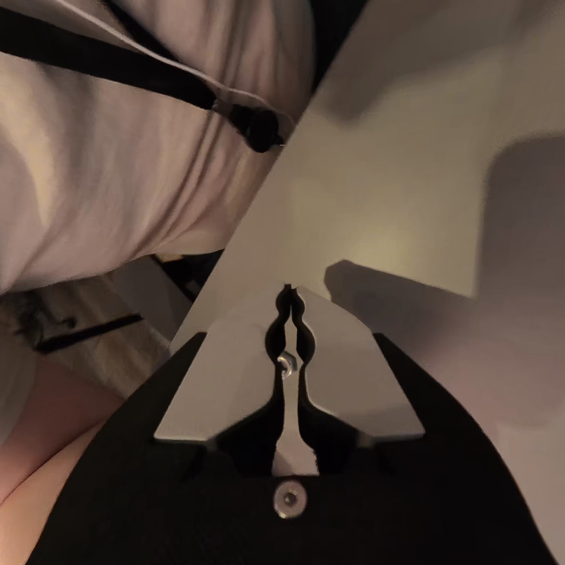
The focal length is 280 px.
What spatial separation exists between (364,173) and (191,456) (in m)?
0.158

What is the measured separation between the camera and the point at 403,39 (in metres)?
0.146

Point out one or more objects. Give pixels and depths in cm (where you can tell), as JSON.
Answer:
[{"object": "black strap", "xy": [104, 61], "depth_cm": 14.9}, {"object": "small silver nut", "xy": [287, 364]}, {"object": "pale bench", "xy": [377, 221], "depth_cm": 16.2}]

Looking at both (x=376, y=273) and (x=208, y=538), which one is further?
(x=376, y=273)

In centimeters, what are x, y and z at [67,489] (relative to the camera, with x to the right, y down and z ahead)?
(-4.2, 4.1, 5.4)

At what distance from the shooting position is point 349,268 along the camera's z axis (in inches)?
6.83

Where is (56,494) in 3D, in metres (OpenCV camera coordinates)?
(-0.141, 0.134, 0.174)

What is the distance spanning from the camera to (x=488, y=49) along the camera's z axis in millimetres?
130

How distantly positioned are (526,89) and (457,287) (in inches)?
3.55

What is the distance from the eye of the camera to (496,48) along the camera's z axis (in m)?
0.129

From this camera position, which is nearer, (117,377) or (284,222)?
(284,222)

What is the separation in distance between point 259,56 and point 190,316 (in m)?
0.205

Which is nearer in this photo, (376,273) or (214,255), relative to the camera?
(376,273)

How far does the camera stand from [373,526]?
43 mm

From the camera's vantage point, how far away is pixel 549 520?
5.42 inches

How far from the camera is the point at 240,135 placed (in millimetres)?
238

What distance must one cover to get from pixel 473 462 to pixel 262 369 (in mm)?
54

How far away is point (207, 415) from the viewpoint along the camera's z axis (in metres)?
0.068
